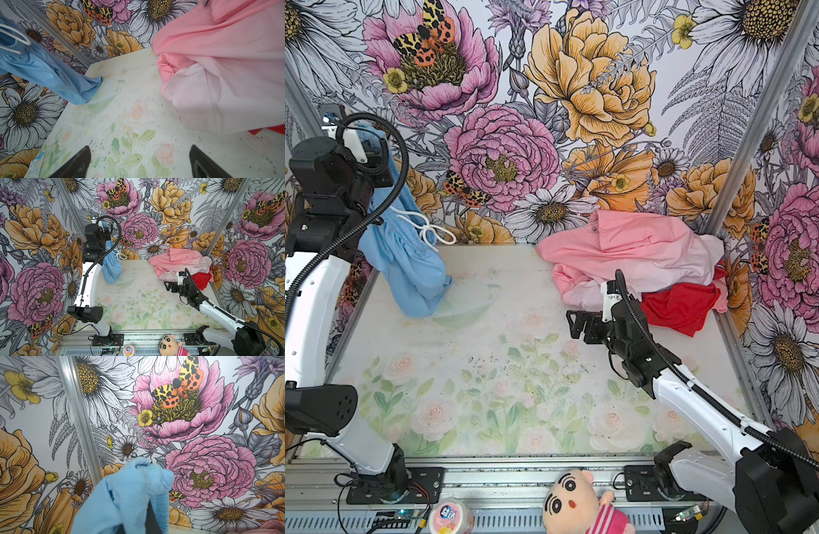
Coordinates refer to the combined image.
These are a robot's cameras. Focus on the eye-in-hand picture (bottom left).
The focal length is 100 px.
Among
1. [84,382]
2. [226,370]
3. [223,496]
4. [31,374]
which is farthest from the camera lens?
[223,496]

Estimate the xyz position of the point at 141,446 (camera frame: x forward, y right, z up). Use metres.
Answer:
(0.429, 0.009, -0.021)

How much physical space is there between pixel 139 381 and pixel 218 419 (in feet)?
0.95

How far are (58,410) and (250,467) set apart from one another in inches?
27.46

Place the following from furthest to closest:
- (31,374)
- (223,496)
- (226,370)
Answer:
(223,496) → (226,370) → (31,374)

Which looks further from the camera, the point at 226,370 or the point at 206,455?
the point at 206,455

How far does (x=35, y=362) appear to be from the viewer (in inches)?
10.24

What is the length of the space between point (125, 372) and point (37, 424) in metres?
0.30

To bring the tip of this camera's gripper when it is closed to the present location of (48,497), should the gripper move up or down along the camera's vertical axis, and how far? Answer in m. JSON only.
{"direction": "down", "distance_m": 0.105}

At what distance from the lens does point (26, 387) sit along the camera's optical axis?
0.804ft

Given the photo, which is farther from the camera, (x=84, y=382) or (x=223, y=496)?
(x=223, y=496)

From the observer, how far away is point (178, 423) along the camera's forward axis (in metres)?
0.36

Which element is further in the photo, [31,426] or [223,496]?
[223,496]

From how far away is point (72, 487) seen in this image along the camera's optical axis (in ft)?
1.28

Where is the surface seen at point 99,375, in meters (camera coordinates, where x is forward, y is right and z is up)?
(0.355, -0.139, 0.220)

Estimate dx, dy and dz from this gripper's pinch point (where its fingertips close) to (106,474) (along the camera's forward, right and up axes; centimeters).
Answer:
(44.0, -17.4, -11.4)

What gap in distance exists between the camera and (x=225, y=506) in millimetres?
454

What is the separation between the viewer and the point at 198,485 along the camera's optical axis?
1.455 feet

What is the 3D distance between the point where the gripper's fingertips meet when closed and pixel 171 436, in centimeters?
32.5

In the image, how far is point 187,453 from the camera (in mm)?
397

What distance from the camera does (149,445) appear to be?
0.42m

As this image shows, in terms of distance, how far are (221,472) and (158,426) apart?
0.998ft

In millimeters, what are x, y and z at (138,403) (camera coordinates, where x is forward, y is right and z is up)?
(365, -1, 129)

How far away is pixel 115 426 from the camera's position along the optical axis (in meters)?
0.42

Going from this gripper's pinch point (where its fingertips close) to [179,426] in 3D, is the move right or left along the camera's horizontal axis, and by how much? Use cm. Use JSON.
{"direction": "right", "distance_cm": 15.0}

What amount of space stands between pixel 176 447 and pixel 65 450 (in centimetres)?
41.2

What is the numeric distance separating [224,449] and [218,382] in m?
0.21
